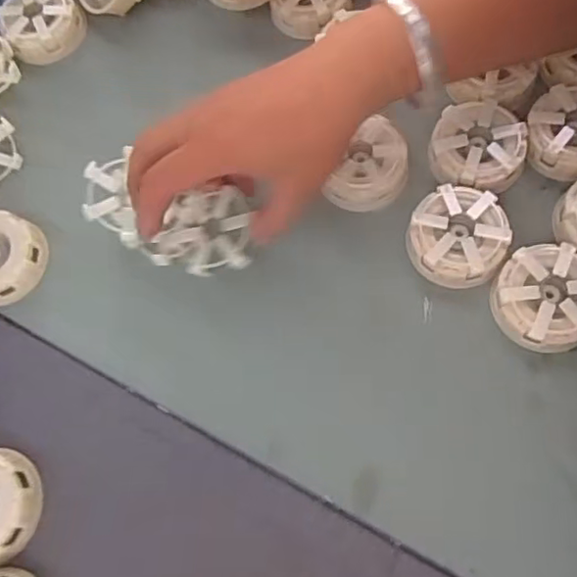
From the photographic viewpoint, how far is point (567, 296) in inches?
13.73

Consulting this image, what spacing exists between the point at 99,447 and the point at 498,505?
9.27 inches

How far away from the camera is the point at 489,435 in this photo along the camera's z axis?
0.360 meters

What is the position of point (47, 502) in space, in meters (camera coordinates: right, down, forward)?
(-0.140, 0.123, 0.372)

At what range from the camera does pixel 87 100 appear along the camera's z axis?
465 mm

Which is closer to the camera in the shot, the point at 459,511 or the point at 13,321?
the point at 459,511

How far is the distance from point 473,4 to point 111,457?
0.339 m

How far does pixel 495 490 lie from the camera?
34.8 cm

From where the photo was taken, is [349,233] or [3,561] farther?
[349,233]

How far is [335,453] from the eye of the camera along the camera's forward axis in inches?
14.66

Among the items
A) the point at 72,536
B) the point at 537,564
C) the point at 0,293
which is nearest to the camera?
the point at 537,564

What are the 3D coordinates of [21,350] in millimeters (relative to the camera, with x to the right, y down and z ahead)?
(-172, 38, 402)

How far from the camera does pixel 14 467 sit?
0.366 metres

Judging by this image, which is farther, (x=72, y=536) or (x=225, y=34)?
(x=225, y=34)

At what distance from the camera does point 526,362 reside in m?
0.366

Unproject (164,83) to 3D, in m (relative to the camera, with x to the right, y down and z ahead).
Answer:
(-0.099, -0.164, 0.474)

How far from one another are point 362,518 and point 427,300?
135 millimetres

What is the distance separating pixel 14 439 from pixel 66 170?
18.7cm

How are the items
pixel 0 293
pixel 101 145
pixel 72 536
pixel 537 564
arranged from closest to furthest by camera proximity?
1. pixel 537 564
2. pixel 72 536
3. pixel 0 293
4. pixel 101 145

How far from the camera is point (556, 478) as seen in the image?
1.123ft

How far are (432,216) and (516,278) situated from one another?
0.062 meters

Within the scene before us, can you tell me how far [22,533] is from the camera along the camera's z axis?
357 mm

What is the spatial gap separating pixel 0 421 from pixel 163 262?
0.137 m
